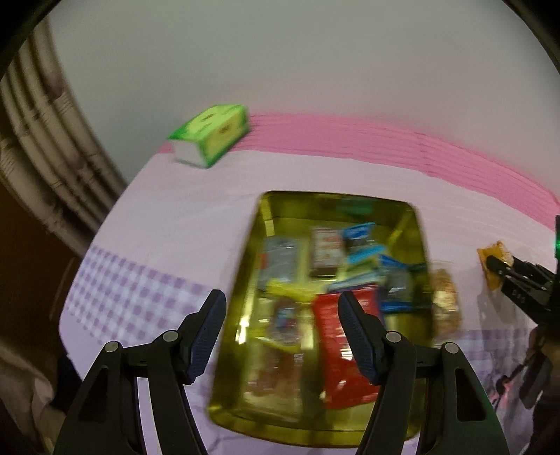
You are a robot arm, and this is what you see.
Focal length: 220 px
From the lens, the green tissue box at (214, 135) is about 12.5 inches away.
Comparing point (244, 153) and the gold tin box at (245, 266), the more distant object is point (244, 153).
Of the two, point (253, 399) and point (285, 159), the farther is point (285, 159).
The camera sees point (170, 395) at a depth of 1.7 inches.
